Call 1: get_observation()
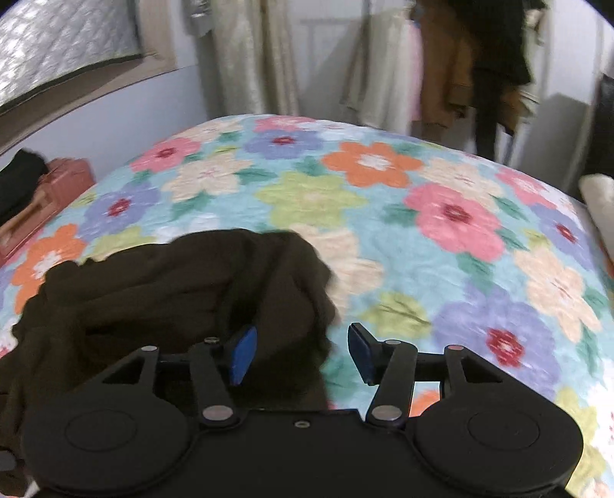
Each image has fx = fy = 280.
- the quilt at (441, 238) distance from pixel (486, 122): 24.8 inches
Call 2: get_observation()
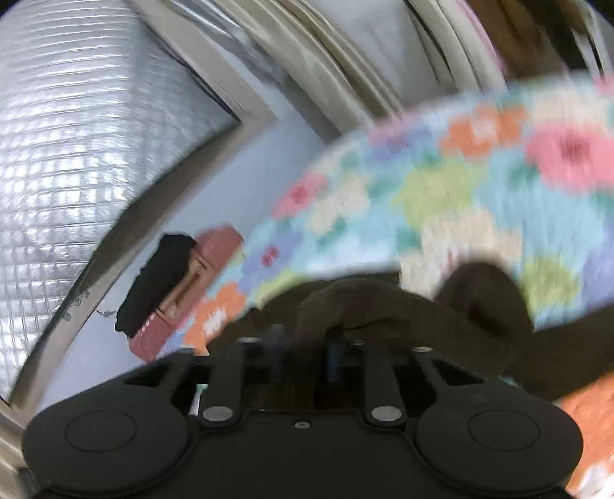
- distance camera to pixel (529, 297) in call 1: 10.0 inches
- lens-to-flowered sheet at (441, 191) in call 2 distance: 11.0 inches
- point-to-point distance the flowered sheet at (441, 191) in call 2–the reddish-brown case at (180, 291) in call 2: 24.0 inches
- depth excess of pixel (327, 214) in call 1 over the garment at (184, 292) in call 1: 5.5 inches
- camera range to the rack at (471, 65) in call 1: 21.6 inches
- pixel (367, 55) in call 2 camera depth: 39.1 inches
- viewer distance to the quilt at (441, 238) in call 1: 12.7 inches
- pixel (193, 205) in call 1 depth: 15.6 inches
